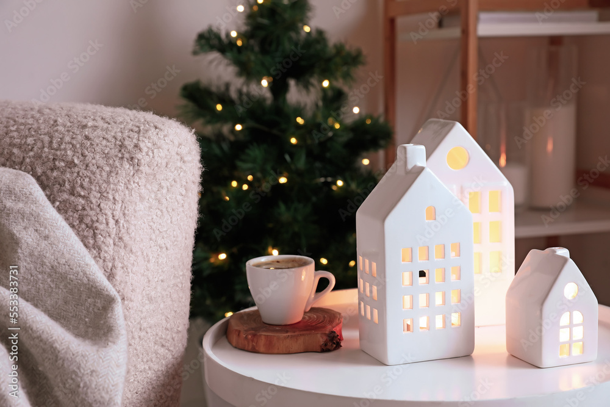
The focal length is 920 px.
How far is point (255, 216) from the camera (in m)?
1.371
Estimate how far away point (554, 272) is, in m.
0.825
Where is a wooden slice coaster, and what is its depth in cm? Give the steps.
Position in the image: (287, 335)
Endpoints: (227, 334), (340, 332)
Size in the image = sqrt((340 - 227)**2 + (334 - 332)**2) = 113 px
Real size ~ 11.1 cm
Distance = focal length * real size / size in the image = 920 * 11.1 / 113 = 90.4 cm
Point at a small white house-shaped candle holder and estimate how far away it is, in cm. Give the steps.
Position in the image: (415, 267)
Endpoints: (409, 144), (418, 360)
Size in the image = sqrt((418 - 409)**2 + (360 - 144)**2) = 216 px
Real size ~ 20.0 cm
Distance = focal length * real size / size in the image = 920 * 20.0 / 216 = 85.2 cm
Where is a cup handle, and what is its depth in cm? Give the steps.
Position in the image: (324, 292)
Endpoints: (305, 312), (329, 273)
Size in the image = sqrt((329 - 305)**2 + (312 - 273)**2) = 46 px
Real size ~ 4.7 cm
Distance = focal length * real size / size in the image = 920 * 4.7 / 46 = 94.0 cm
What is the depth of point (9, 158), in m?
0.906
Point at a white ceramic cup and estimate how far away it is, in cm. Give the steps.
Position in the image: (285, 288)
Endpoints: (250, 290), (334, 285)
Size in the image = sqrt((334 - 250)**2 + (290 - 285)**2) = 84 px
Real size ~ 8.3 cm
Distance = focal length * real size / size in the image = 920 * 8.3 / 84 = 90.9 cm
